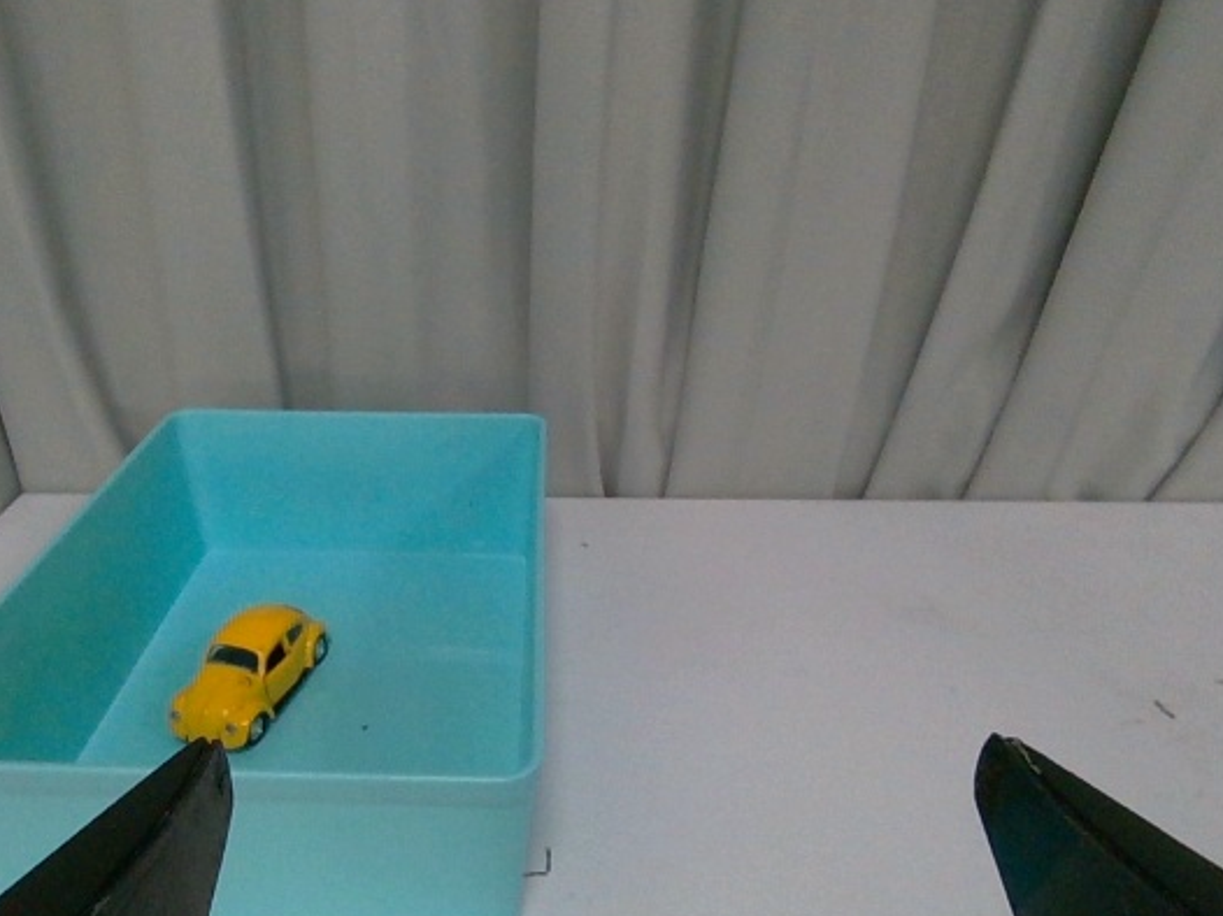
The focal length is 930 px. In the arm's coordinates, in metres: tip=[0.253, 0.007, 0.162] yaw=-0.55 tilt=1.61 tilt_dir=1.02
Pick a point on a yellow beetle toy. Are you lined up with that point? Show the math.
Yellow beetle toy: pixel (252, 670)
Where the gripper would land, going straight down: below the image
Error right in the image ≈ -0.128 m
Error up in the image ≈ 0.291 m
Image right, in the arm's axes = (cos(yaw), sin(yaw)) = (cos(-0.55), sin(-0.55)) = (0.853, -0.523)
Image up, in the arm's axes = (-sin(yaw), cos(yaw)) = (0.523, 0.853)
Move = error right * image right + error up * image up = -0.128 * (0.853, -0.523) + 0.291 * (0.523, 0.853) = (0.043, 0.315) m
New position = tip + move = (0.253, 0.007) + (0.043, 0.315) = (0.296, 0.322) m
Distance to move = sqrt(0.043^2 + 0.315^2) = 0.318 m
Lined up (within 0.02 m)? 0.318 >= 0.02, so no
